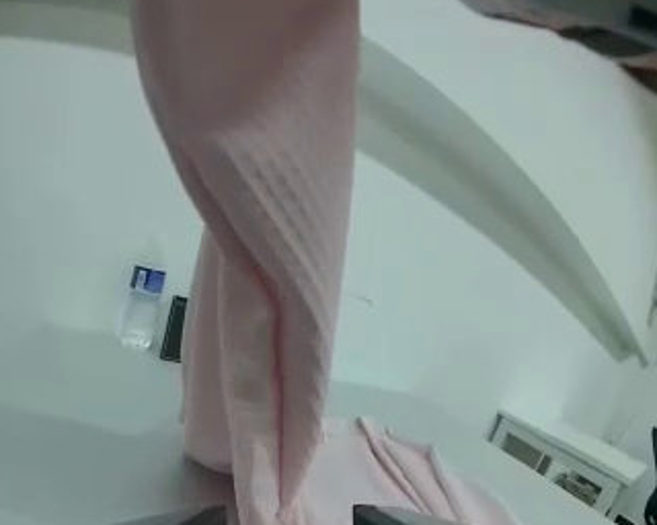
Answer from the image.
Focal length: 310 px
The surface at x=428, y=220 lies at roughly 91 cm from the camera.
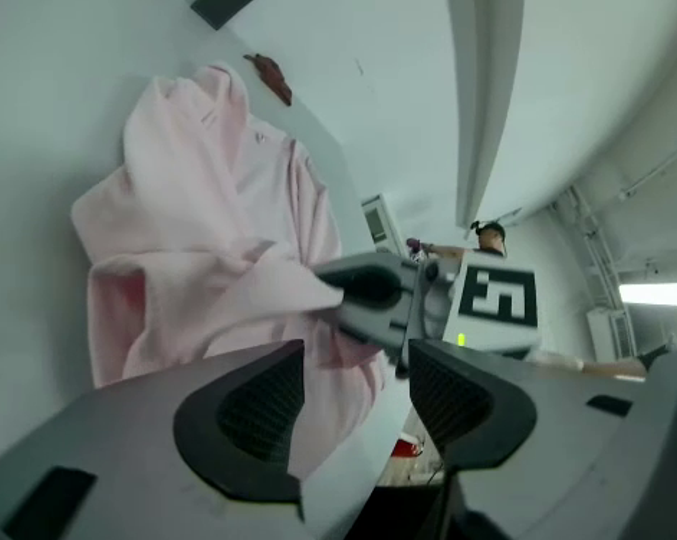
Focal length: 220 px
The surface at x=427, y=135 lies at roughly 90 cm from the camera.
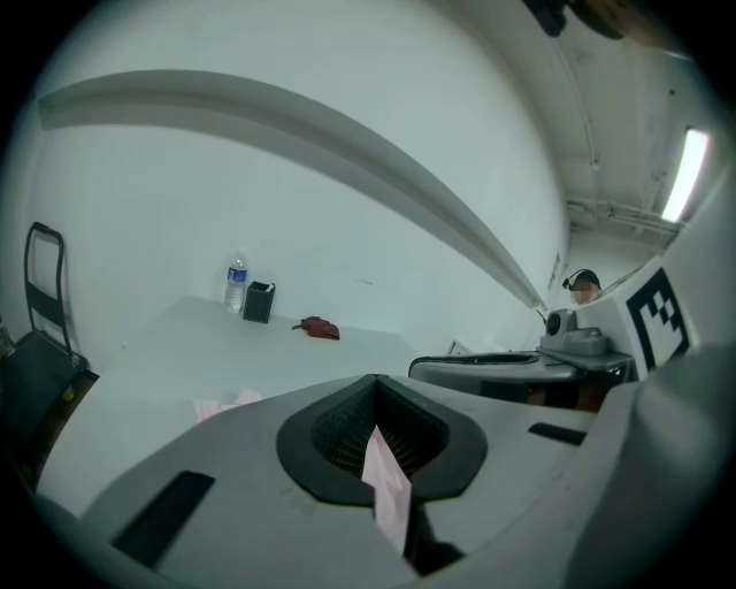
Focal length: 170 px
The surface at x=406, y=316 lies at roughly 95 cm from the camera.
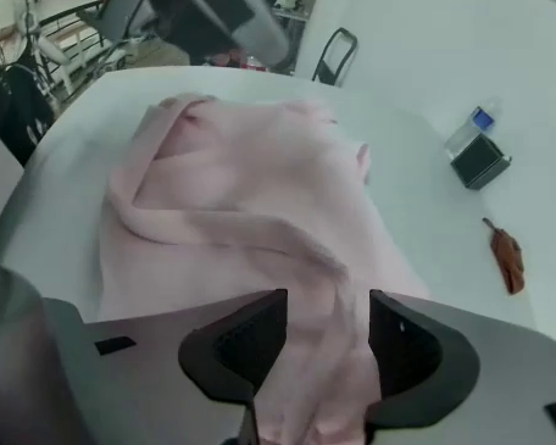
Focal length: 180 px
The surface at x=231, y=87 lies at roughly 33 cm from the camera.
